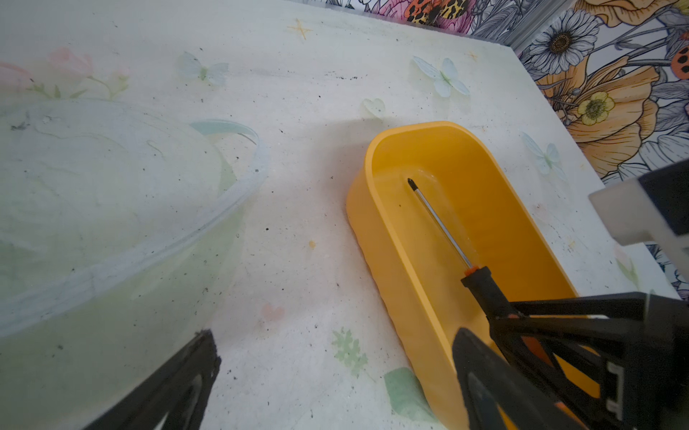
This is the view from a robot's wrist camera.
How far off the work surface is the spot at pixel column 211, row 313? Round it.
About 0.00 m.
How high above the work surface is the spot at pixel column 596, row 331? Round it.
About 0.11 m.
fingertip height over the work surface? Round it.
About 0.10 m.
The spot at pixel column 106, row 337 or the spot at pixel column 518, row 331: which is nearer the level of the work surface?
The spot at pixel column 106, row 337.
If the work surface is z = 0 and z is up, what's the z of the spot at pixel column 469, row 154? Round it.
About 0.05 m.
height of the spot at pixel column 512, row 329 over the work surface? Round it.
About 0.06 m.
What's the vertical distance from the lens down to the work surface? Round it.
About 0.20 m.
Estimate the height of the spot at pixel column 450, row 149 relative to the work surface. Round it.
About 0.05 m.
